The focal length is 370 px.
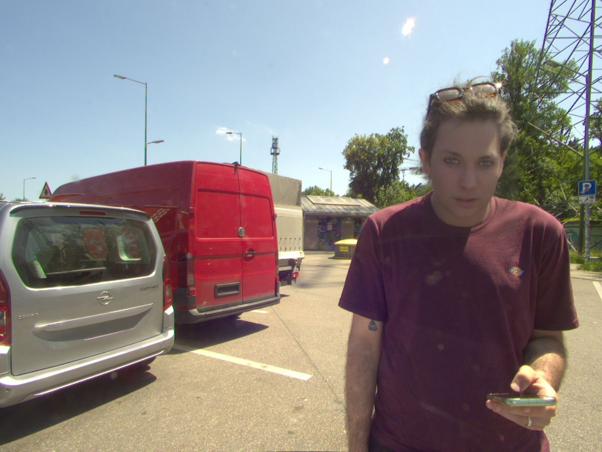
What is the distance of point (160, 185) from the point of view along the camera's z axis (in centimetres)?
528

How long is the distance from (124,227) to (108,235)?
84cm

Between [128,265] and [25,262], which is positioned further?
[128,265]

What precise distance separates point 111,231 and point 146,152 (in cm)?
2562

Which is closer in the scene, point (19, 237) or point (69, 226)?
point (19, 237)

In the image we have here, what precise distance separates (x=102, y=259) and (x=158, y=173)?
231 centimetres

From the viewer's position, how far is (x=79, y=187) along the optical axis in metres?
6.84

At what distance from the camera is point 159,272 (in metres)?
3.86

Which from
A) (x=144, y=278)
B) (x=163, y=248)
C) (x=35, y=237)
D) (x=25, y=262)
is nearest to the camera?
(x=25, y=262)

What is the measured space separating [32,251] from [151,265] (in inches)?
41.3

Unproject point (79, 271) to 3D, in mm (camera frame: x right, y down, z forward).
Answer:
(-1906, 360, 3034)

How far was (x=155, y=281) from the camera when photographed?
3.77 metres

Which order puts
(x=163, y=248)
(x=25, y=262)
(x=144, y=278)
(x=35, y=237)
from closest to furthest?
(x=25, y=262), (x=35, y=237), (x=144, y=278), (x=163, y=248)

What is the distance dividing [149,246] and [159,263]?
0.68 ft

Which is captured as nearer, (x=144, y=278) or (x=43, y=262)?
(x=43, y=262)

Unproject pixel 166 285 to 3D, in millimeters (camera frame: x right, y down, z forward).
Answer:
(-1477, 593, 3787)

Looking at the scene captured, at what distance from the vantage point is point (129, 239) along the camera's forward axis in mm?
3630

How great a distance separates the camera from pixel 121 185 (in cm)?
593

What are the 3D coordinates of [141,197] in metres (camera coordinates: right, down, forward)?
(-2.53, -0.42, 5.55)

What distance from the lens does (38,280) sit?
283cm

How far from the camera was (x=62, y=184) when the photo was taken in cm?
721

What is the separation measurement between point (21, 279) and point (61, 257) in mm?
298

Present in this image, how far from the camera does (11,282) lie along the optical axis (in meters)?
2.71
